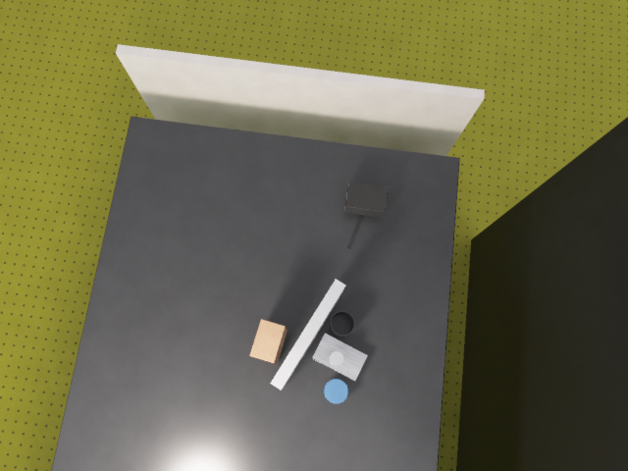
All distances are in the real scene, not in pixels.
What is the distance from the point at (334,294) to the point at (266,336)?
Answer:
14.4 cm.
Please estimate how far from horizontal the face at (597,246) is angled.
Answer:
90°.
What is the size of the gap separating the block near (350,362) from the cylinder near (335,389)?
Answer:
1.0 cm.
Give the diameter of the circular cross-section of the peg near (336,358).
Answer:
2.6 cm.
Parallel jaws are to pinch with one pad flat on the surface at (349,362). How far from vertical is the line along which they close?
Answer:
0°.
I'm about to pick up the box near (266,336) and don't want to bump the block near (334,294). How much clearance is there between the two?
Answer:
1.4 cm.
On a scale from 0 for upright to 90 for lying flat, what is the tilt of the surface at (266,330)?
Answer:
90°.
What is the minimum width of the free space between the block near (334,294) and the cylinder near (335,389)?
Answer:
6.7 cm.
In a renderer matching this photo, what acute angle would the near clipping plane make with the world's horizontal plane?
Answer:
14°.
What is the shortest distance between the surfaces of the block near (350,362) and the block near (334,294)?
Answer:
1.2 cm.
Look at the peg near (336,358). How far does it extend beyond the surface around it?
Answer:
3.5 cm.
